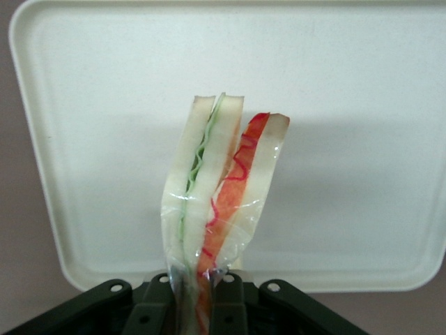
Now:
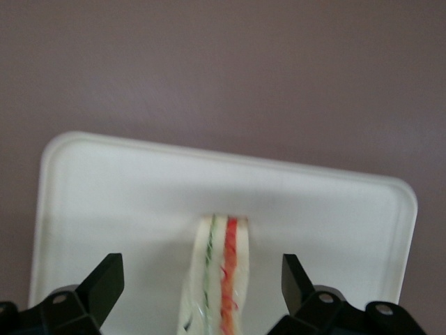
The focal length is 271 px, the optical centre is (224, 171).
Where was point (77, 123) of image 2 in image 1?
out of view
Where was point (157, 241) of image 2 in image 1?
[169, 131]
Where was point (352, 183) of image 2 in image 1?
[409, 17]
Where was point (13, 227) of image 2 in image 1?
[10, 138]
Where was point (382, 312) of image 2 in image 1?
on the gripper
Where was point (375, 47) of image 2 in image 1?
out of view
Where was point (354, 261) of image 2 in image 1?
[410, 124]
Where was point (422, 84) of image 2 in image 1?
out of view
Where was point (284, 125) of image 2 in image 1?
out of view
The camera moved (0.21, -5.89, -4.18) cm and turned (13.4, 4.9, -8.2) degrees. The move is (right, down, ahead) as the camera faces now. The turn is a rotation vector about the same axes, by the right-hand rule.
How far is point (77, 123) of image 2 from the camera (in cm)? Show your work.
Same point in image 1: out of view, so can't triangulate
Depth by eye ≈ 26.2 cm
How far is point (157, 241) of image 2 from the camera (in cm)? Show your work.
Same point in image 1: (169, 131)
Lens distortion: small
With the camera's turn undone = (169, 131) rotated by (-13.4, -4.9, 8.2) degrees = (147, 185)
Disparity in y = 185 - 241 = -56 px
Pixels from centre = 185 - 171 = 14 px
Depth = (focal length × move down - pixels from centre × move ahead) / disparity = (271 × (-5.89) - 14 × (-4.18)) / (-56) = (-1596.19 - (-58.52)) / (-56) = -1537.67 / (-56) = 27.5 cm
